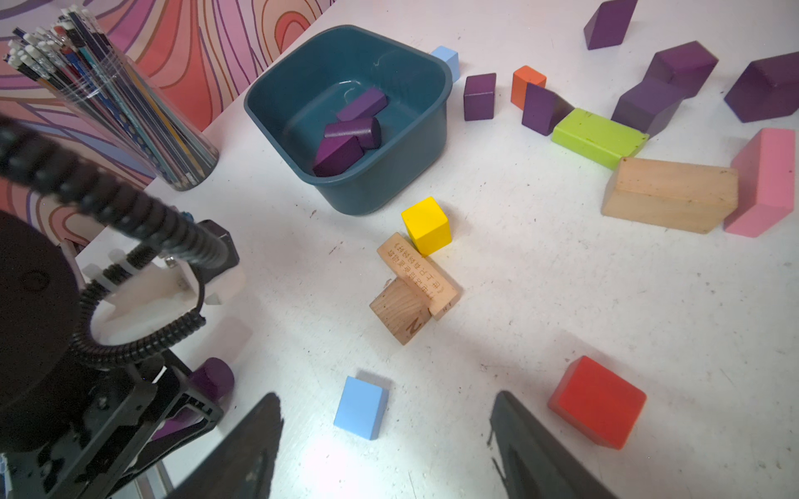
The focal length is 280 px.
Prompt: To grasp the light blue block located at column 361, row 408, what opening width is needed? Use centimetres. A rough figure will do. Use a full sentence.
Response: The width of the light blue block located at column 361, row 408 is 3 cm.

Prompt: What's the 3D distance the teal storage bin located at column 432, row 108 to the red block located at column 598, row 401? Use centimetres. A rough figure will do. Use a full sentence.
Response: The red block located at column 598, row 401 lies at a distance from the teal storage bin of about 22 cm.

